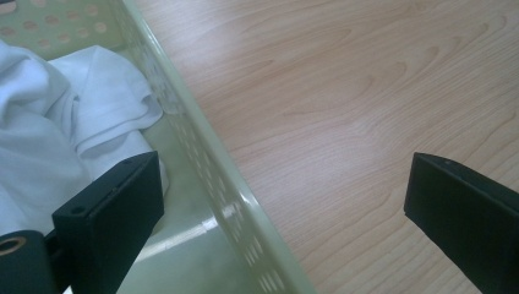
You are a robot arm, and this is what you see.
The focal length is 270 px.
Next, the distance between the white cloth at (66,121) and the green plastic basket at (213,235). 123mm
